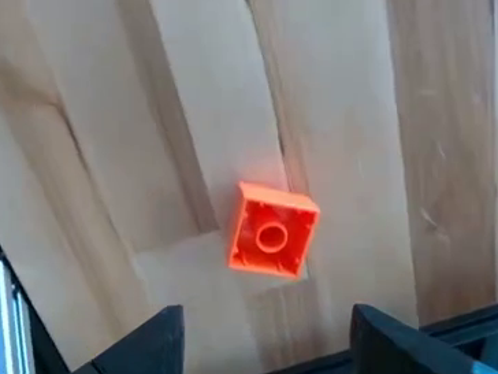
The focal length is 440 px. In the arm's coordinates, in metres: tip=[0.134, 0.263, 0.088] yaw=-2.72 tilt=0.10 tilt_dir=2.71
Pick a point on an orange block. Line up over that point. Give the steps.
Orange block: pixel (278, 214)
Where the gripper would land: (242, 208)
Gap right in the image ≈ 0.016 m
Gap up in the image ≈ -0.004 m
Image right, in the arm's axes = (cos(yaw), sin(yaw)) = (cos(-2.72), sin(-2.72)) = (-0.912, -0.409)
Image up, in the arm's axes = (-sin(yaw), cos(yaw)) = (0.409, -0.912)
Move = gap right * image right + gap up * image up = 0.016 * (-0.912, -0.409) + (-0.004) * (0.409, -0.912) = (-0.016, -0.003) m
Goal = tip + move = (0.134, 0.263) + (-0.016, -0.003) = (0.118, 0.260) m
Length of the move = sqrt((-0.016)^2 + (-0.003)^2) = 0.016 m
Lined up already (within 0.02 m)? 0.016 < 0.02, so yes
